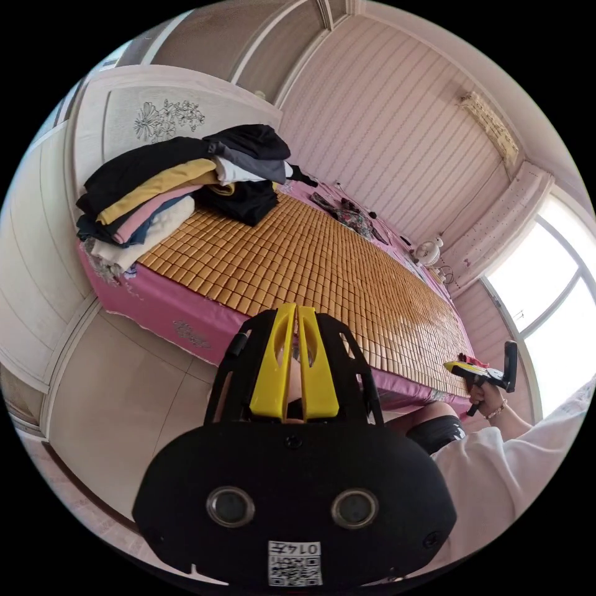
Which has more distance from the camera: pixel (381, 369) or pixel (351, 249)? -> pixel (351, 249)
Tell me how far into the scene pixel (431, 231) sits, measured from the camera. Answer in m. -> 1.804
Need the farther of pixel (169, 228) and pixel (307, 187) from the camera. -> pixel (307, 187)
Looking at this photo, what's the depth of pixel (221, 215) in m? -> 0.527
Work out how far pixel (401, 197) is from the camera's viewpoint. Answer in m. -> 1.639
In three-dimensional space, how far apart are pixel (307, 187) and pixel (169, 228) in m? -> 1.175
